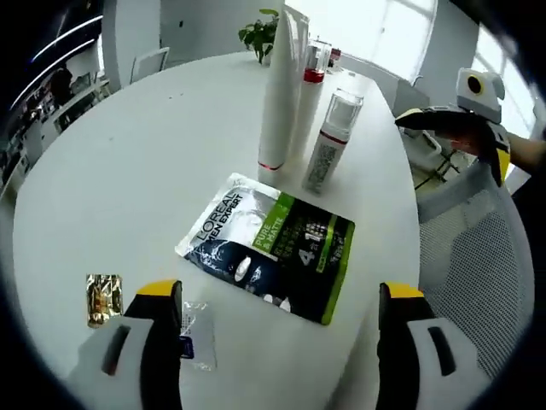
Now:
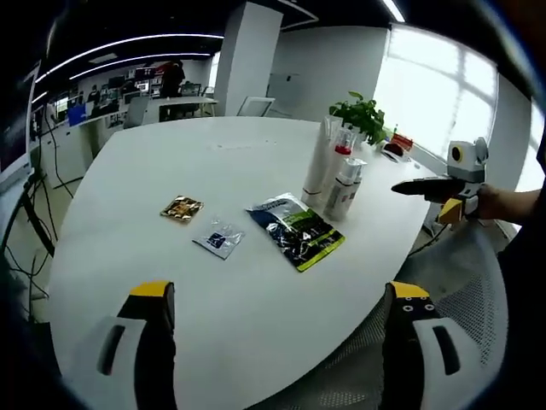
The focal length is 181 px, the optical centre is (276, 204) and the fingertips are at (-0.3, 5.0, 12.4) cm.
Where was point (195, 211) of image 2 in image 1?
[117, 296]
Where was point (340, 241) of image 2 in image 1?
[350, 231]
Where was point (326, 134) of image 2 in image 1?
[291, 50]
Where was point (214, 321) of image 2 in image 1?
out of view
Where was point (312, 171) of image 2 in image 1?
[274, 125]
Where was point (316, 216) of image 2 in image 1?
[297, 202]
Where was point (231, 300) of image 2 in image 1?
out of view
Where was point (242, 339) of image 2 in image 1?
out of view
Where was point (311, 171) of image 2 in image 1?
[272, 126]
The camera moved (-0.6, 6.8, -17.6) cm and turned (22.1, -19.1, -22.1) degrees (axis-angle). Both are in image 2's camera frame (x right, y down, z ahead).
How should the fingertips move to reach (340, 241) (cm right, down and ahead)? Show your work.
Same point in image 1: (350, 231)
Lens distortion: small
Without the rotation = (350, 231) rotated by (-22.1, 19.1, 22.1) degrees = (419, 385)
Disparity in y = 385 - 241 = 144 px
Pixels from centre = 385 - 204 = 181 px
Depth = (focal length * move down - pixels from centre * move ahead) / disparity = (181 * 6.8 - 181 * (-17.6)) / 144 = (1230.8 - (-3185.6)) / 144 = 4416.4 / 144 = 30.7 cm
Right of the camera ≈ 11.5 cm
Down from the camera ≈ 6.7 cm
From the fingertips = (right, down, depth) - fingertips = (11.5, 6.7, 30.7) - (-0.3, 5.0, 12.4) = (11.8, 1.7, 18.3) cm
Between the fingers? no
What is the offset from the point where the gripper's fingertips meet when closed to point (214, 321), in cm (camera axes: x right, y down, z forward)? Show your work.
Same point in image 1: out of view, so can't triangulate
Depth by eye ≈ 16.2 cm
Right of the camera ≈ -7.0 cm
Down from the camera ≈ 13.1 cm
From the fingertips = (right, down, depth) - fingertips = (-7.0, 13.1, 16.2) - (-0.3, 5.0, 12.4) = (-6.7, 8.1, 3.8) cm
Between the fingers? no
